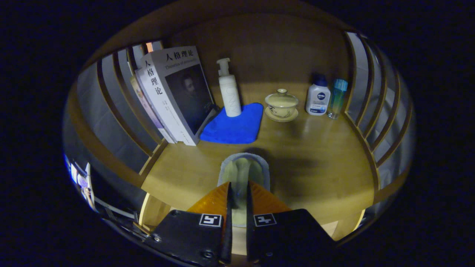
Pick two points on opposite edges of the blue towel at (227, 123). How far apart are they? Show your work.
True size ≈ 12.2 cm
Endpoints: (208, 123), (259, 123)
Size in pixels = 259 - 208 = 51 px
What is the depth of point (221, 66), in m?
0.230
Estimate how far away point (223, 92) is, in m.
0.266
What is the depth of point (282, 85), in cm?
26.4
